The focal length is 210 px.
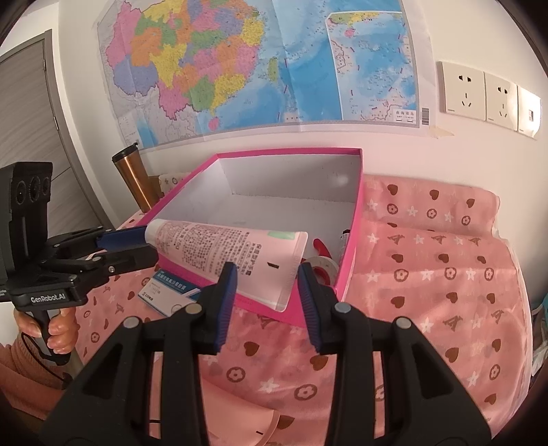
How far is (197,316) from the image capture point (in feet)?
0.23

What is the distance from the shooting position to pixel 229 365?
18.8 cm

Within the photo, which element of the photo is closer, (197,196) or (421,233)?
(421,233)

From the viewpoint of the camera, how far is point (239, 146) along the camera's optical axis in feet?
1.41

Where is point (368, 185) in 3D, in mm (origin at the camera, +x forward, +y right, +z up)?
(324, 171, 51)

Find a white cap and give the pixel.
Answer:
(153, 233)

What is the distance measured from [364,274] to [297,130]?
0.26 metres

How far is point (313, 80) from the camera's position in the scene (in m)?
0.28

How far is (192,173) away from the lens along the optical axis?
37.1 centimetres

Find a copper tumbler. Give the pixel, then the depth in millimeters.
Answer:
(134, 178), 485 millimeters

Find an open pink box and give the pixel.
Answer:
(356,220)

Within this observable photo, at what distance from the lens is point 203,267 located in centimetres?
14.1

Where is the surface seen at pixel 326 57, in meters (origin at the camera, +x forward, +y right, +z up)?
(0.253, 0.094, 0.248)

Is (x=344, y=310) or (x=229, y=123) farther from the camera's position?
(x=229, y=123)

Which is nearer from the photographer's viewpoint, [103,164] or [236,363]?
[236,363]

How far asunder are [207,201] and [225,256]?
0.30 metres

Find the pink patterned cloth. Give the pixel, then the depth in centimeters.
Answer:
(428,274), 20.5 centimeters

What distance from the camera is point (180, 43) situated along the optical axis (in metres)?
0.32

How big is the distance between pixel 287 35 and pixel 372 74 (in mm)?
151

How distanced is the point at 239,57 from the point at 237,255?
1.186 feet

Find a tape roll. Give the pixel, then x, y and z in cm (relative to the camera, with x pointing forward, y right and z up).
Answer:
[322, 264], at (22.1, 6.1, -5.3)

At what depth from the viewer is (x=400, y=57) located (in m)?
0.20
